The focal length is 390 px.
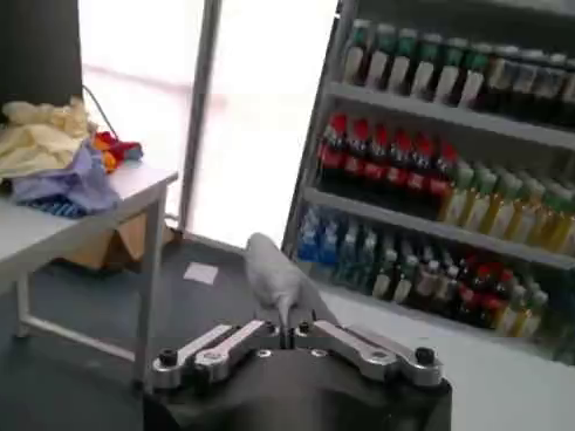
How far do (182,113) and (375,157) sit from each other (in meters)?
1.151

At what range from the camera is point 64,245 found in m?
0.631

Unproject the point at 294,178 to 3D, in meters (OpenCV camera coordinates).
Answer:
(0.032, -0.187, 1.986)

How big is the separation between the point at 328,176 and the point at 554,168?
0.894 meters

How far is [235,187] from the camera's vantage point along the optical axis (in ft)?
6.737

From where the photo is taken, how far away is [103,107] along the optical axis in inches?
81.08

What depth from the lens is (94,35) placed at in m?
1.945

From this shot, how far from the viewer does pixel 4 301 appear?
142.7 centimetres

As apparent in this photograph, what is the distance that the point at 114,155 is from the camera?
38.89 inches

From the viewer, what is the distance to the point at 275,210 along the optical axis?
2.058 meters

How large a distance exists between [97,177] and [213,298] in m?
1.170

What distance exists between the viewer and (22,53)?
2.579ft

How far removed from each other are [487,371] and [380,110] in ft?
3.895

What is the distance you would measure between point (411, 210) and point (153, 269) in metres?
0.847

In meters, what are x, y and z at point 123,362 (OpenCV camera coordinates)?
(-0.579, 0.519, 1.315)

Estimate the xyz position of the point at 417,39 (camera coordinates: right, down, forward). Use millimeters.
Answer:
(397, -541, 1217)

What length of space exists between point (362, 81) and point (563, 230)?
30.96 inches

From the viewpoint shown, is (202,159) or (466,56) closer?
(466,56)

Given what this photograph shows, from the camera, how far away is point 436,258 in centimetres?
142.5

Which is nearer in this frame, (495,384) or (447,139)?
(495,384)

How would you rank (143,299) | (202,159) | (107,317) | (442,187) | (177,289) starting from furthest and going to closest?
(202,159) → (177,289) → (107,317) → (442,187) → (143,299)

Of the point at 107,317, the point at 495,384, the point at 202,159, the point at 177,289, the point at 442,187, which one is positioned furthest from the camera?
the point at 202,159

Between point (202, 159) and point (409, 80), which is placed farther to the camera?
point (202, 159)
